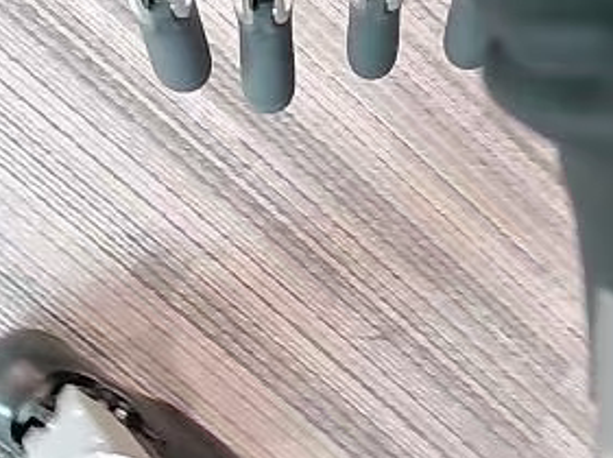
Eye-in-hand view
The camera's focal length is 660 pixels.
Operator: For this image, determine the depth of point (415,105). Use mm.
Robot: Looks like 470 mm.
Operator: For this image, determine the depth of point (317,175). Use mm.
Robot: Looks like 442 mm.
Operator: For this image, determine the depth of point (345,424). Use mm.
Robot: Looks like 426 mm.
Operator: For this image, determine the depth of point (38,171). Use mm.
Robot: Looks like 397 mm.
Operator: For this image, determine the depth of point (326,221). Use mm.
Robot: Looks like 439 mm.
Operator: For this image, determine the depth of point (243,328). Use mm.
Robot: Looks like 416 mm.
